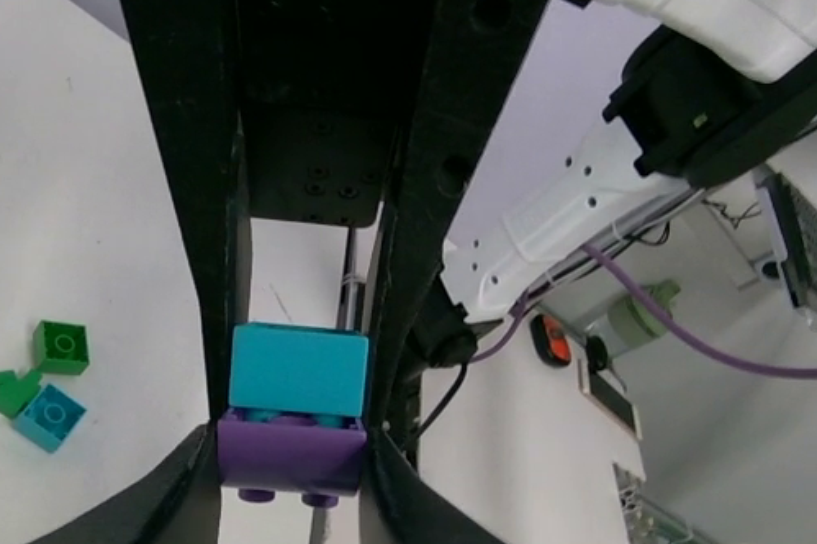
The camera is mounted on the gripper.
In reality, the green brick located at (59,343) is 3.5 cm wide.
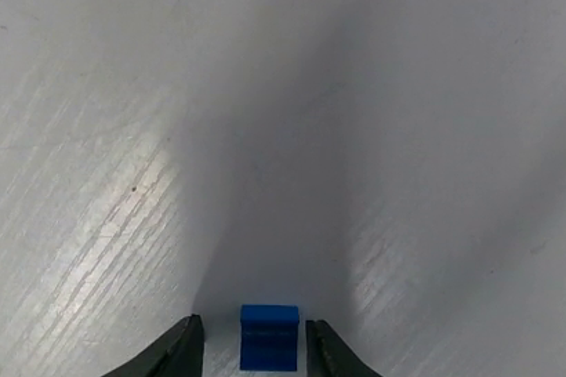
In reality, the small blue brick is 1.5 cm wide.
